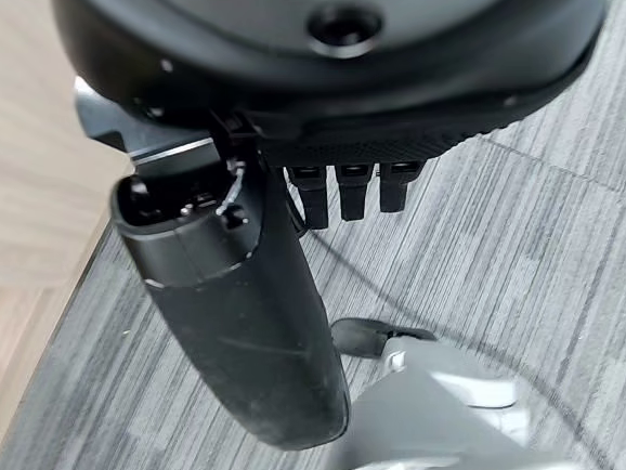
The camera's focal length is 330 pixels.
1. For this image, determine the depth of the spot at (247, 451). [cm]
54.0 cm
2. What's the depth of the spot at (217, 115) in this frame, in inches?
2.1 in
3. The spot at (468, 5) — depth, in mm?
41 mm
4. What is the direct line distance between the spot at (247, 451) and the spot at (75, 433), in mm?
312 mm
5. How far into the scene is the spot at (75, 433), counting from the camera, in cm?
56.7 cm
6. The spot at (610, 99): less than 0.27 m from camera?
No
